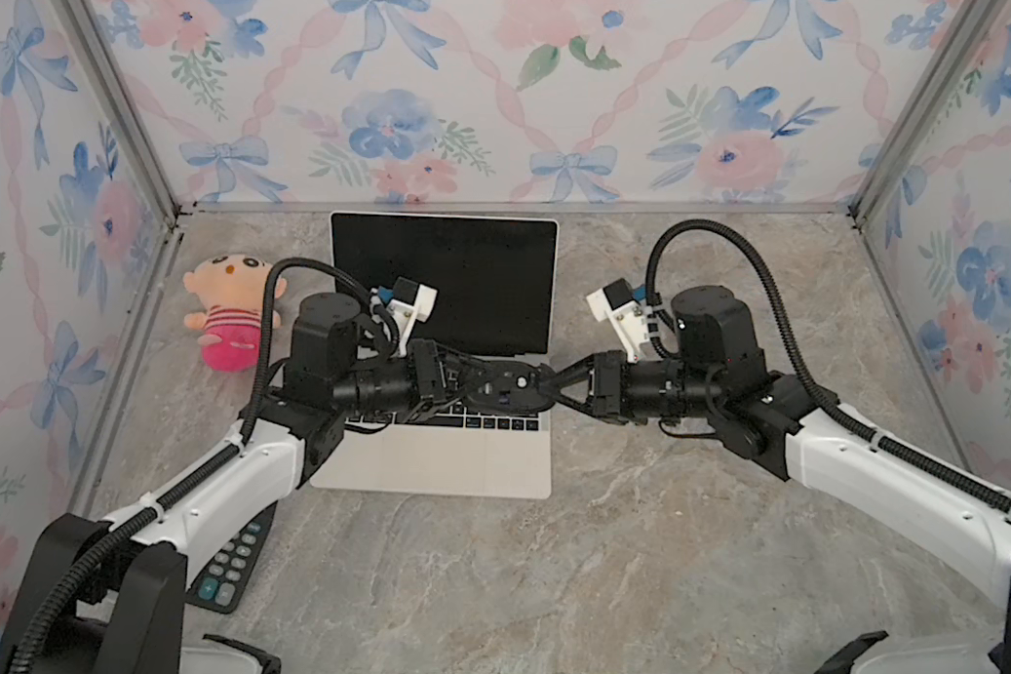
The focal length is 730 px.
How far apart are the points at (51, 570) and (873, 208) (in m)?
1.254
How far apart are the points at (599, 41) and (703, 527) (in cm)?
66.5
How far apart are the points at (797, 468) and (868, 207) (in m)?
0.809
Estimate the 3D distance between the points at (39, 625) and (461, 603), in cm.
52.6
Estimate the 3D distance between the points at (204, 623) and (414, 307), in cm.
43.2
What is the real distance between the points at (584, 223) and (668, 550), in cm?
53.8
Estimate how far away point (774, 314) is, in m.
0.615
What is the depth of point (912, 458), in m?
0.527
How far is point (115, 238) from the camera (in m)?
1.111
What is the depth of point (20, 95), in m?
0.877
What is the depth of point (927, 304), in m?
1.094
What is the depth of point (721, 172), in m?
1.213
